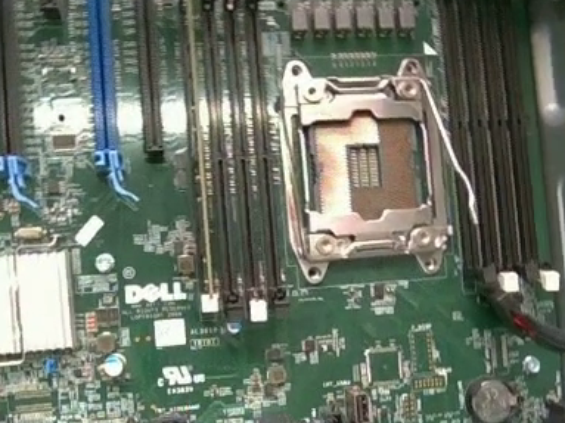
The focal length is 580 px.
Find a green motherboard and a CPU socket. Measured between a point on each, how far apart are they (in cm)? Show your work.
Green motherboard: pixel (179, 324), depth ~ 25.7 cm
CPU socket: pixel (363, 158), depth ~ 27.0 cm
Difference across the image ~ 11.3 cm
Depth difference = 27.0 - 25.7 = 1.3 cm
Total distance = sqrt(difference across the image**2 + depth difference**2) = sqrt(11.3**2 + 1.3**2) = 11.4 cm
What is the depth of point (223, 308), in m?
0.256
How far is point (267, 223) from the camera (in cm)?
26.2
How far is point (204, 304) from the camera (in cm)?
24.0
